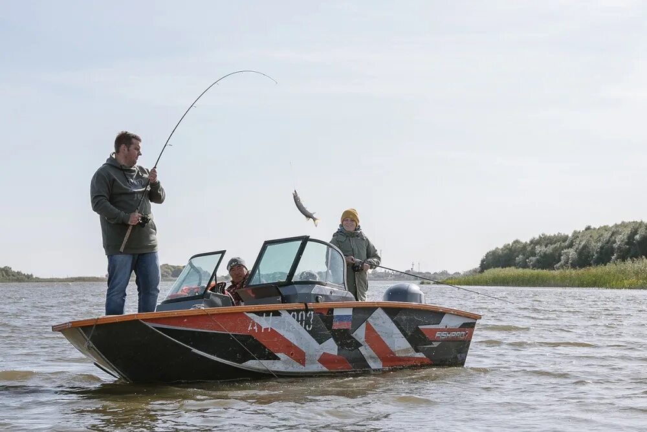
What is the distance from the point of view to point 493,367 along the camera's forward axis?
29.2 feet

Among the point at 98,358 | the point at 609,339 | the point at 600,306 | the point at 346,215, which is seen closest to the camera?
the point at 98,358

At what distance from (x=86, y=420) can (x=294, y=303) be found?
84.7 inches

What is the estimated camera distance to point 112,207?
659 centimetres

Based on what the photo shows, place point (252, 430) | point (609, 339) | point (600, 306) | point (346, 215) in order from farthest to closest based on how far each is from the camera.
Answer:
point (600, 306), point (609, 339), point (346, 215), point (252, 430)

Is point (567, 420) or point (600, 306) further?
point (600, 306)

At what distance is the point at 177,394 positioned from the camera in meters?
6.63

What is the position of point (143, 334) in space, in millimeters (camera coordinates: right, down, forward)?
(-1476, 967, 6523)

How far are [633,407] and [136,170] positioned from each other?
4566 mm

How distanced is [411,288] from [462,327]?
788mm

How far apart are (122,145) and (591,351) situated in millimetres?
6700

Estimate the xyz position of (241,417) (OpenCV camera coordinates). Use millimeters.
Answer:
(-600, 1466, 5793)

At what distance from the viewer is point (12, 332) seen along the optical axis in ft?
44.6

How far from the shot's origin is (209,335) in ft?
22.2

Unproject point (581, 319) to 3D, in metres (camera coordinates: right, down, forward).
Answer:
(5.27, 2.12, 16.28)

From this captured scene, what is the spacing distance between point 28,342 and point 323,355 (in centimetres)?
626

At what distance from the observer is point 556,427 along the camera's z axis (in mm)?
5512

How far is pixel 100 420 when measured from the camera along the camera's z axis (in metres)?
5.72

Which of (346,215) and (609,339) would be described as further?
(609,339)

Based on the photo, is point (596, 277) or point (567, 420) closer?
point (567, 420)

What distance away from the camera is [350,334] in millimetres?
7535

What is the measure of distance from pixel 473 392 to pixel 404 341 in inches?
43.4

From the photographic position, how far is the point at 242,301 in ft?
25.4
